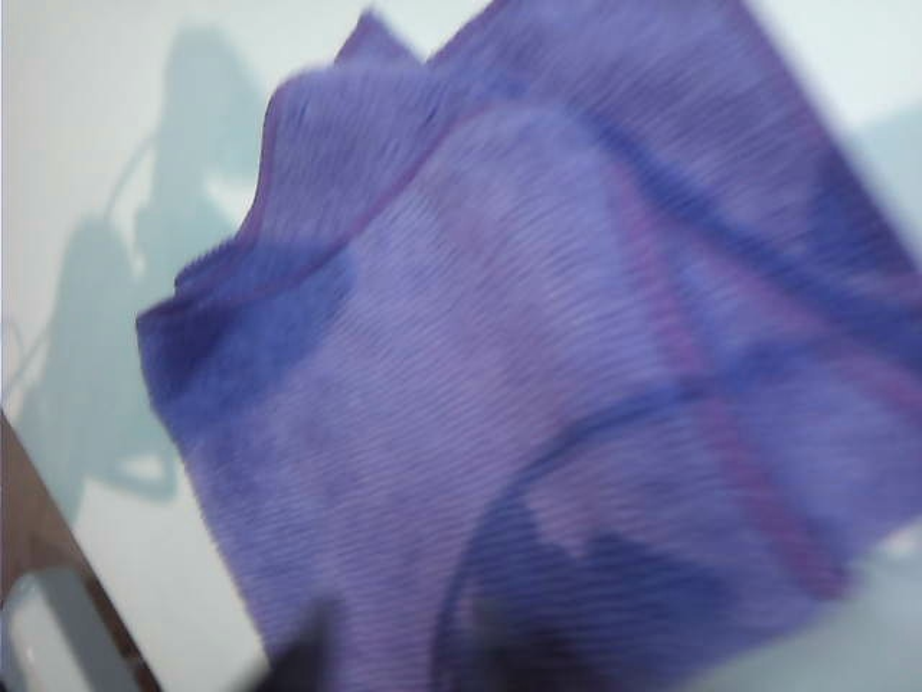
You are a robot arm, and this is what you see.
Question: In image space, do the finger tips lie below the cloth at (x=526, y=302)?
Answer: yes

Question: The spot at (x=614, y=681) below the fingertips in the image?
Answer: yes

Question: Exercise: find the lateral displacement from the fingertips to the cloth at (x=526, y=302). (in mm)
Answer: right by 20 mm

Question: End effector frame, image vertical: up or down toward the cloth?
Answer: up

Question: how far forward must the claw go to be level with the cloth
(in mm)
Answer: 66 mm

